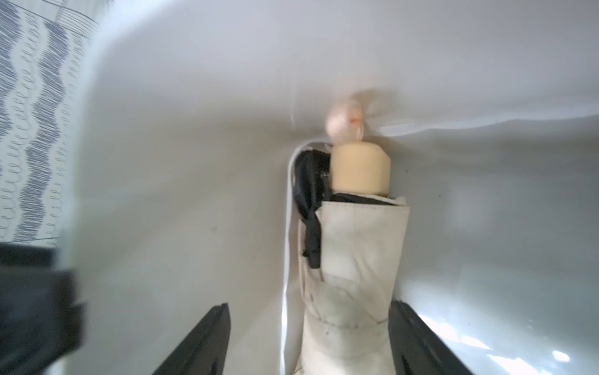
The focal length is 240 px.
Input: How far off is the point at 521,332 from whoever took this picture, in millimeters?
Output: It's 124 mm away.
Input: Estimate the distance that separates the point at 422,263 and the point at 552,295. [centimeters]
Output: Looks like 6.0 cm.
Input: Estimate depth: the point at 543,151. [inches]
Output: Approximately 4.8 in.
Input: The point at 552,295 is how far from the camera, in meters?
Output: Looks like 0.118 m.
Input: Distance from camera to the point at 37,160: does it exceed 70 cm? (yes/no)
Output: No
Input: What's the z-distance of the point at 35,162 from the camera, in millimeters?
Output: About 428 mm from the camera.
